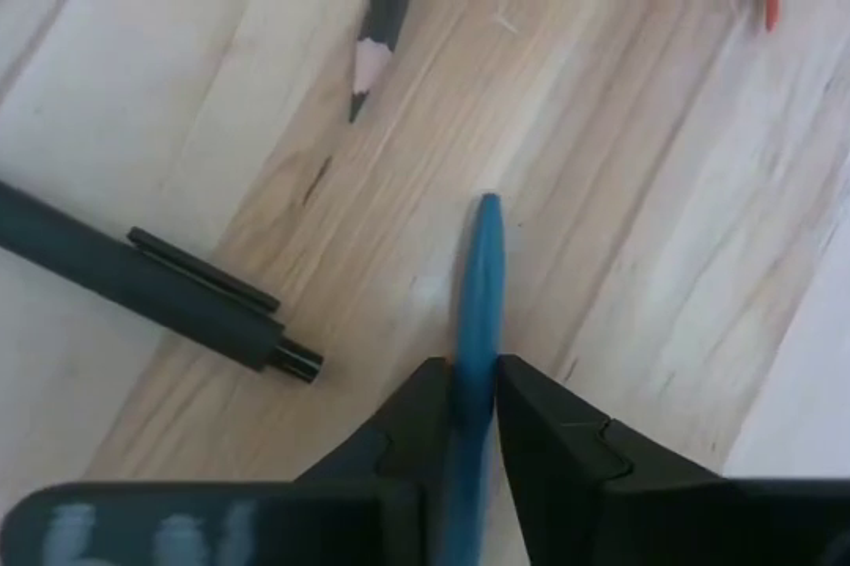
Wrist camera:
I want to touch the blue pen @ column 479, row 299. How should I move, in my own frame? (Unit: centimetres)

Travel 0.1 centimetres to the right, 1.5 centimetres up and 0.4 centimetres forward.

